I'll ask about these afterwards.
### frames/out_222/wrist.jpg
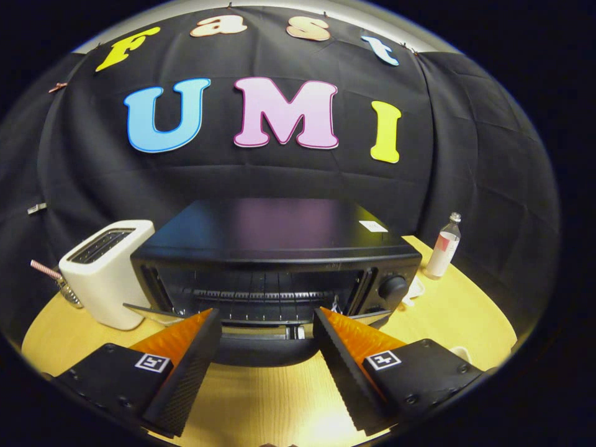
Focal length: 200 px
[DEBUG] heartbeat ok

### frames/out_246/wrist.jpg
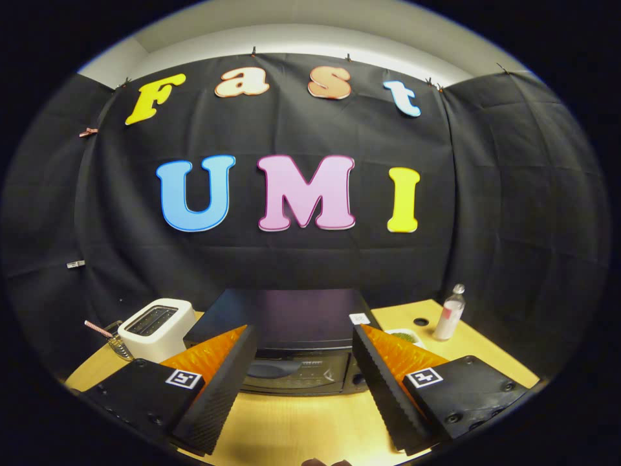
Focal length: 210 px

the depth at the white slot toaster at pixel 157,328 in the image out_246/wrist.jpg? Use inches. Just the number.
11.7
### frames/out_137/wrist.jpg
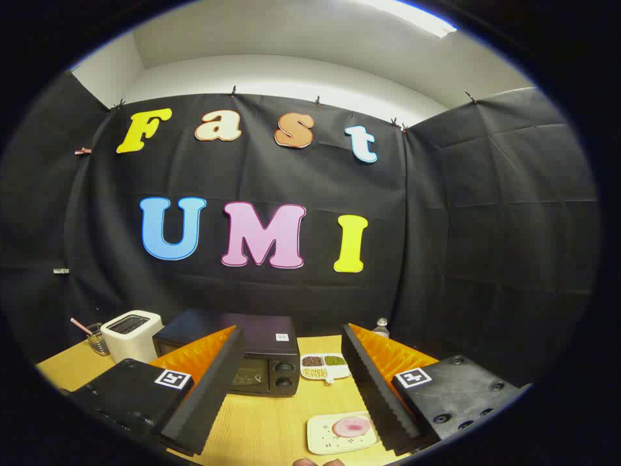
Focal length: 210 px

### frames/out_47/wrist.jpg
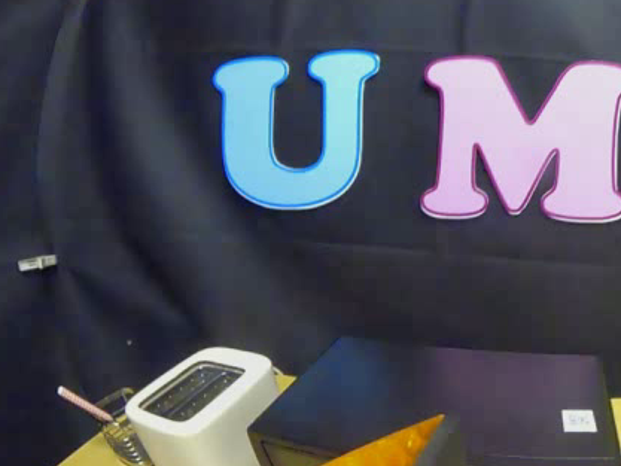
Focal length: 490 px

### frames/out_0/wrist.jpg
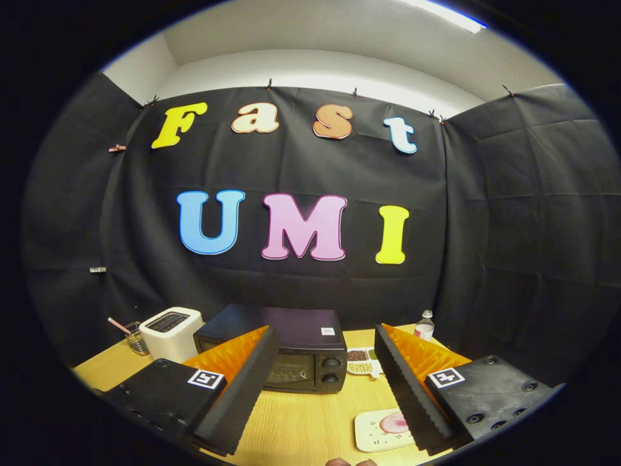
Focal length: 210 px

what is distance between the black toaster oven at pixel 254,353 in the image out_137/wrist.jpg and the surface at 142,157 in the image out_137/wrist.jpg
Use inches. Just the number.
43.6
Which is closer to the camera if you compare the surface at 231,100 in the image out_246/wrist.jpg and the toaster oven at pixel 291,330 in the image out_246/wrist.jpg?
toaster oven at pixel 291,330 in the image out_246/wrist.jpg
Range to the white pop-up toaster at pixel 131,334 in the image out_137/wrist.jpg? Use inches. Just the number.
12.3
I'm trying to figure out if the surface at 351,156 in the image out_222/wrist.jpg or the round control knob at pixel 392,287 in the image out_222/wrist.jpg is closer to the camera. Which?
round control knob at pixel 392,287 in the image out_222/wrist.jpg
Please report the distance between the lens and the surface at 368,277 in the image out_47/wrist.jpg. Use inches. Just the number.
37.1
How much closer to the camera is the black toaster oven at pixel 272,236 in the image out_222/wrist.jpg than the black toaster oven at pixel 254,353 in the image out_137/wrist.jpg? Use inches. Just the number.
4.6
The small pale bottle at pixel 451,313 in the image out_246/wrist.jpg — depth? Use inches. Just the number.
16.7
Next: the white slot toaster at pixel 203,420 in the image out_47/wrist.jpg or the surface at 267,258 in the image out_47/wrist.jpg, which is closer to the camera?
white slot toaster at pixel 203,420 in the image out_47/wrist.jpg
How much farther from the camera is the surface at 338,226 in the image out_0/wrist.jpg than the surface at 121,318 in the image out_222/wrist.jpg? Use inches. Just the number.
28.9
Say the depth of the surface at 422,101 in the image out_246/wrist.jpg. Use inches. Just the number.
33.3
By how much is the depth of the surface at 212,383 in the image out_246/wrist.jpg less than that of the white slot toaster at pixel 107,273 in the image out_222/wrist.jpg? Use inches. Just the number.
4.4
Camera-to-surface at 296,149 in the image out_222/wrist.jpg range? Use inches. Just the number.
25.7
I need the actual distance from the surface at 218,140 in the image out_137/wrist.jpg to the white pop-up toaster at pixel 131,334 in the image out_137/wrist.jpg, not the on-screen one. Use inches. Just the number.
39.2
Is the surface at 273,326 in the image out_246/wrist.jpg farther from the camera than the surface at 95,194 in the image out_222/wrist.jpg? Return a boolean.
false
